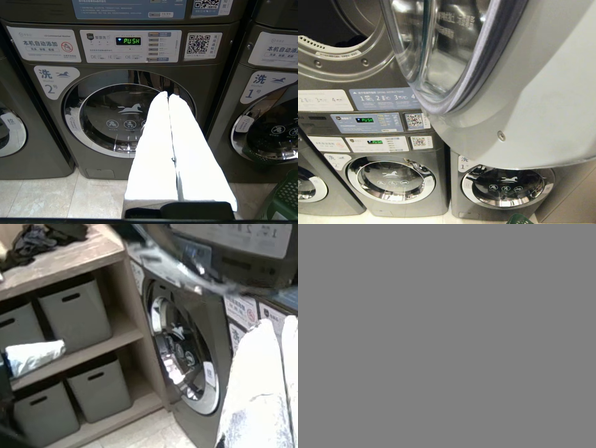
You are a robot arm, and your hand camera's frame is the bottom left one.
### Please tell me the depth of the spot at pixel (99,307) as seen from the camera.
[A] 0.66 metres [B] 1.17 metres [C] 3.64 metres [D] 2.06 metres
D

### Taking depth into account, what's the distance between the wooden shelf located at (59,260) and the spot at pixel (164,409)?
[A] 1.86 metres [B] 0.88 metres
B

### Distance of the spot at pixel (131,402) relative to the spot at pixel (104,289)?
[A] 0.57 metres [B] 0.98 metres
A

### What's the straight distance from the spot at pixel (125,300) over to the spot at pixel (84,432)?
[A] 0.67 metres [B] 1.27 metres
A

